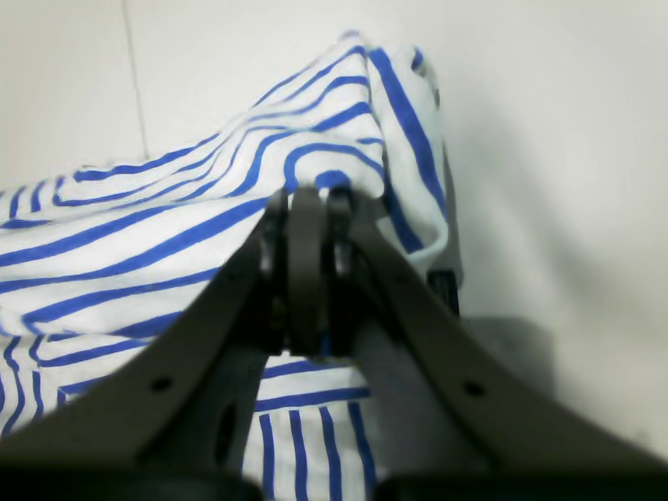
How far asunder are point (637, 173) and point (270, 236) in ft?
0.56

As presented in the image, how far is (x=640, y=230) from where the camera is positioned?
0.571ft

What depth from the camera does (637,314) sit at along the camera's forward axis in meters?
0.18

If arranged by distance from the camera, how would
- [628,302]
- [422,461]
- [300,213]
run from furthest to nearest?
1. [628,302]
2. [300,213]
3. [422,461]

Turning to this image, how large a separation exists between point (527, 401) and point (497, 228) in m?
0.15

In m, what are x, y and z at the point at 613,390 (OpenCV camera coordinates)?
(0.131, 0.066, 0.184)

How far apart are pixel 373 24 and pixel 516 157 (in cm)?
9.7

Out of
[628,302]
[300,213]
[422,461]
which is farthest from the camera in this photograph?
[628,302]

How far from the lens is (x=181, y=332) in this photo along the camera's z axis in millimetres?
67

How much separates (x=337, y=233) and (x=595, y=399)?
0.558 ft

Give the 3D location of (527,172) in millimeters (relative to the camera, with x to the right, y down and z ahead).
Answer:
(92, -37, 185)

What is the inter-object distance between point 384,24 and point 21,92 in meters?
0.24

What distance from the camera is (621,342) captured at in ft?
0.60

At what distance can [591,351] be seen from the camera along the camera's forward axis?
185 mm

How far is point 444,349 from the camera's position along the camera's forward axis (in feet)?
0.22

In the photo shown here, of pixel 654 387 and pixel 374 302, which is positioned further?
pixel 654 387

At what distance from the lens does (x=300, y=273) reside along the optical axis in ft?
0.29

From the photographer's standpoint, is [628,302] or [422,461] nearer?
[422,461]

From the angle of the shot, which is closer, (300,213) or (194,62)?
(300,213)

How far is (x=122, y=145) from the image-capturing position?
231 mm

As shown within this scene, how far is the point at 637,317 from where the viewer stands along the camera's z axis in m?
0.18

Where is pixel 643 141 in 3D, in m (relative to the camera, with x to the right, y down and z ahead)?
(0.134, -0.047, 0.170)
